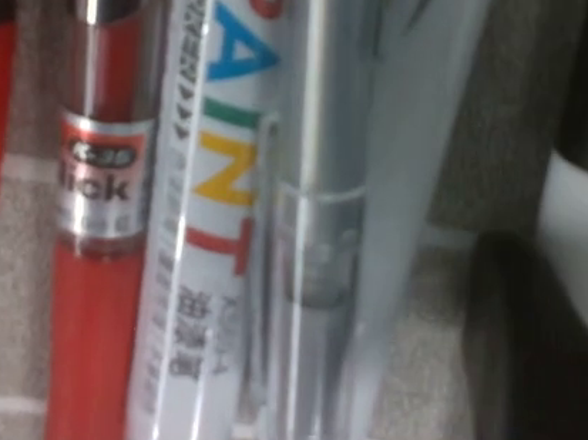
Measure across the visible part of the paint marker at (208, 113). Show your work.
Real size ≈ 1.1 cm
Endpoints: (163, 109), (259, 119)
Size in pixels = sqrt((259 - 163)^2 + (119 - 109)^2) = 97 px
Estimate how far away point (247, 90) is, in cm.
9.3
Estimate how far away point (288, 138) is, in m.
0.093
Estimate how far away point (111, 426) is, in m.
0.113
